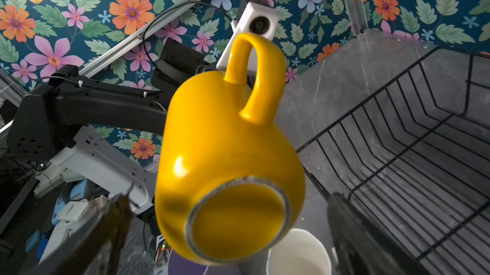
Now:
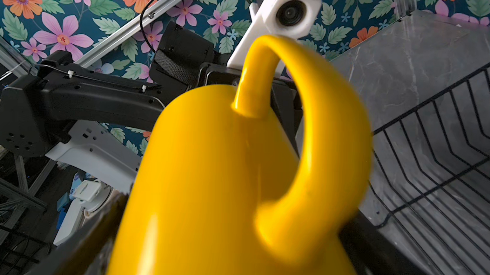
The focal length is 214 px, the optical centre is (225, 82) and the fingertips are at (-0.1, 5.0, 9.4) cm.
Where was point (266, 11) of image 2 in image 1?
[242, 24]
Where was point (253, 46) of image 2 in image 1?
[235, 40]
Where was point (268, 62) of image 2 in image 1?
[244, 51]
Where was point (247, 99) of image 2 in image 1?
[233, 74]
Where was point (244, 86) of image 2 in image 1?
[230, 66]
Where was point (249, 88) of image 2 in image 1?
[234, 67]
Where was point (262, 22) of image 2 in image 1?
[240, 31]
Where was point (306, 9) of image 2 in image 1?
[270, 23]
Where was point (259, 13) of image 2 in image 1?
[238, 26]
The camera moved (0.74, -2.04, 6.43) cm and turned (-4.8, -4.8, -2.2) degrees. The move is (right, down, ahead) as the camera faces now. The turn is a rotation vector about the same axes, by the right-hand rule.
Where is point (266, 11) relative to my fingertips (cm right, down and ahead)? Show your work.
Match in image 1: (242, 24)
Lens distortion: small
Corrected for the turn = (242, 24) rotated by (4.8, 4.8, 2.2) degrees = (264, 5)
Parallax in y = 5 - 11 = -6 px, too small to triangulate
Depth ≈ 15.8 cm
Right of the camera ≈ 3.0 cm
Down from the camera ≈ -4.9 cm
Offset = (right, down, depth) - fingertips = (3.0, -4.9, 15.8) - (-0.1, 5.0, 9.4) = (3.1, -9.9, 6.4) cm
Between the fingers? no
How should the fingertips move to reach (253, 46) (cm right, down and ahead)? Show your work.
Match in image 1: (235, 40)
Lens distortion: small, but non-square pixels can throw off triangulation
Depth ≈ 8.2 cm
Right of the camera = (x - centre x) * depth / focal length = (253 - 225) * 8.2 / 214 = 1.1 cm
Down from the camera = (y - centre y) * depth / focal length = (46 - 82) * 8.2 / 214 = -1.4 cm
Offset = (right, down, depth) - fingertips = (1.1, -1.4, 8.2) - (-0.1, 5.0, 9.4) = (1.2, -6.4, -1.2) cm
Between the fingers? no
